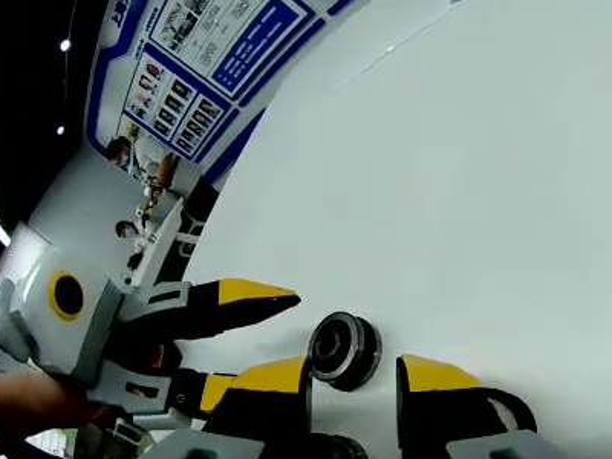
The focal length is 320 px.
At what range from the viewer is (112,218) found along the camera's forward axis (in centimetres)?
391.6

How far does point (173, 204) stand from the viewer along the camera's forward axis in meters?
2.247

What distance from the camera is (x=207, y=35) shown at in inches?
88.95

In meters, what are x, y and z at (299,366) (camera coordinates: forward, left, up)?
(0.096, 0.003, -0.043)

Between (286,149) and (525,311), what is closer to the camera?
(525,311)

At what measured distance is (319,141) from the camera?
1.388 feet

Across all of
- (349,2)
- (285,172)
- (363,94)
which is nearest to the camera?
(363,94)

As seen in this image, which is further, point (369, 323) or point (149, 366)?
point (149, 366)

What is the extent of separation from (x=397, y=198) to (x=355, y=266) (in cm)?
5.7

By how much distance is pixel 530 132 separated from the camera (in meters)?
0.148

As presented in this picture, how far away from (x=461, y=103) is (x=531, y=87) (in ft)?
0.203

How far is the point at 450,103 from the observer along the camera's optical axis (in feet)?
0.742

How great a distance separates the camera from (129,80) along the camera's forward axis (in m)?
2.844

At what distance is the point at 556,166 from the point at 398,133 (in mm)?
159

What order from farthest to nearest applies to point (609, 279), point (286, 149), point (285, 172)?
1. point (286, 149)
2. point (285, 172)
3. point (609, 279)

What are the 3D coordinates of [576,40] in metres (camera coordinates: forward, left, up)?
(0.137, -0.183, 0.131)

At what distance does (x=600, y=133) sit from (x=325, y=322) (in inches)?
7.24

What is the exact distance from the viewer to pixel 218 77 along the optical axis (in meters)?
2.606

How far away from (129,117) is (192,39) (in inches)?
60.59

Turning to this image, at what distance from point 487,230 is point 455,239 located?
20mm

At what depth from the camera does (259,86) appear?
260.8 cm

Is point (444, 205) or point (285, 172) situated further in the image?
point (285, 172)

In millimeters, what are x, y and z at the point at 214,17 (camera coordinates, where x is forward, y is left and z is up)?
(2103, 785, 1637)
